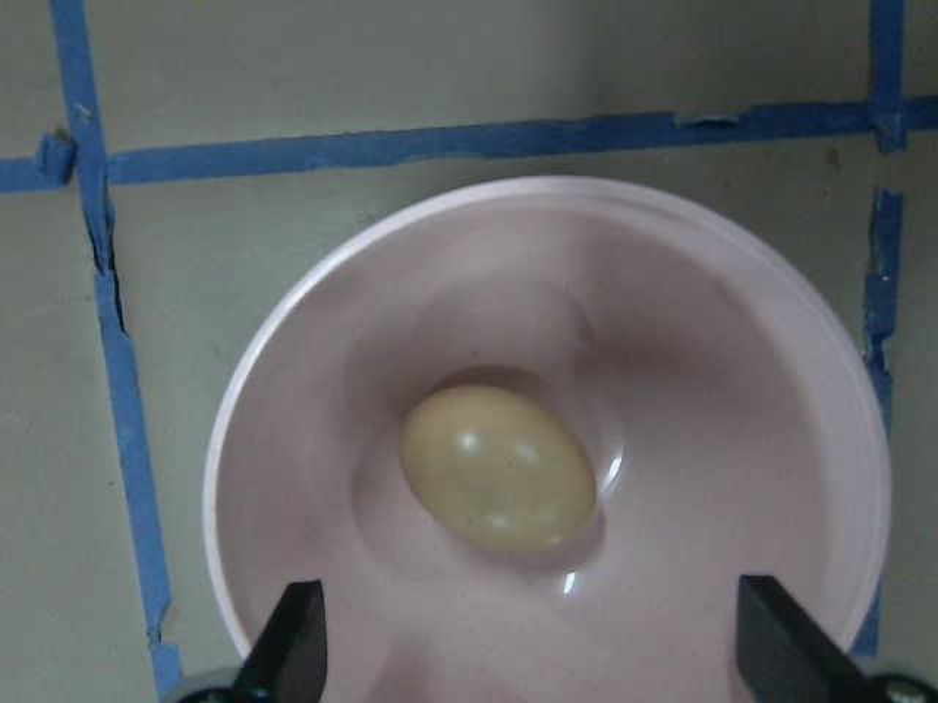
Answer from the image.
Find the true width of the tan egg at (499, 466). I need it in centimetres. 5.4
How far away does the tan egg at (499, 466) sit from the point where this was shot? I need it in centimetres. 18.0
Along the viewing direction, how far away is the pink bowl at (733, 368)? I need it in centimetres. 17.7
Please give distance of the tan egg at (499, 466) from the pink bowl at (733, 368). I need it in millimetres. 66
